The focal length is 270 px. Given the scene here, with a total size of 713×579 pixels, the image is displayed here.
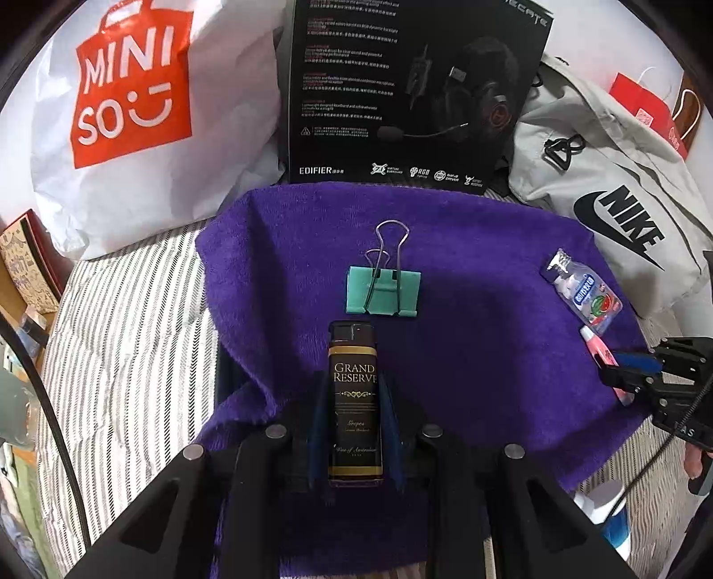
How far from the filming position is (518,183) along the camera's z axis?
24.6cm

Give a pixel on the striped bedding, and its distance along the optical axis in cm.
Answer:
(125, 348), 13.3 cm

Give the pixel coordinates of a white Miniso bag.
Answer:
(134,112)

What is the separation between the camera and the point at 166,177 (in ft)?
0.416

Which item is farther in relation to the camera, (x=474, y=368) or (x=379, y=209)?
(x=379, y=209)

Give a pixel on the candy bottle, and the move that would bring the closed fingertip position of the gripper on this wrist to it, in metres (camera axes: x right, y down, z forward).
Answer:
(582, 290), offset (0.188, -0.050, 0.034)

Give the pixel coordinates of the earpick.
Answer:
(600, 350)

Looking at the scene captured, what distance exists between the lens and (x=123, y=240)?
0.507ft

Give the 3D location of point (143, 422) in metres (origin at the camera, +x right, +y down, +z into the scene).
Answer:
(-0.120, 0.065, 0.112)

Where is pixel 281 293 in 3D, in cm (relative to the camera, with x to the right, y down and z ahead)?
(-4.1, -0.9, 15.5)

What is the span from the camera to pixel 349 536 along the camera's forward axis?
0.314 ft

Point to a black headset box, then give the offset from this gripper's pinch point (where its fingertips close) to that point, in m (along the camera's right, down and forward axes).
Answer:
(410, 89), offset (0.046, -0.206, 0.029)

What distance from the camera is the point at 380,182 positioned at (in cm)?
23.8

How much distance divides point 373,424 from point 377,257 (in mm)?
112

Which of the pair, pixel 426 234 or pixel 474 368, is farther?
pixel 426 234

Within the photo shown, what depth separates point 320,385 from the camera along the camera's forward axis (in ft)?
0.344

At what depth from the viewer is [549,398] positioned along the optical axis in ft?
0.461

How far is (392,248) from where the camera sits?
18.7cm

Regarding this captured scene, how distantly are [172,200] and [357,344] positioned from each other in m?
0.154

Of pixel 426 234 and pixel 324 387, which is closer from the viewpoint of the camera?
pixel 324 387

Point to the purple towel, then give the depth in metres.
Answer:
(468, 348), 0.154 metres

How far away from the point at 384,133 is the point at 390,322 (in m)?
0.159

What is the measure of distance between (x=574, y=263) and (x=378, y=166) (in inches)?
7.56
